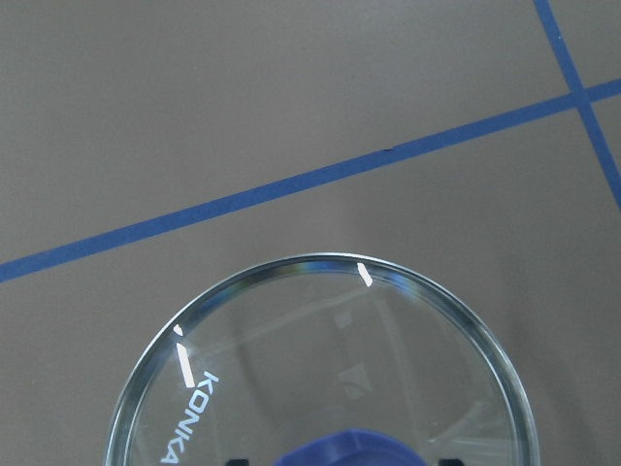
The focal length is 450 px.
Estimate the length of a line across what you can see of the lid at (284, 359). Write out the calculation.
Actual size ≈ 17.3 cm
Edge pixels: (140, 359), (507, 359)
Apparent size = 507 - 140 = 367 px
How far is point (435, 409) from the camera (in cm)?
23.7
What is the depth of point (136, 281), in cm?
25.9
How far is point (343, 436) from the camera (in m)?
0.17
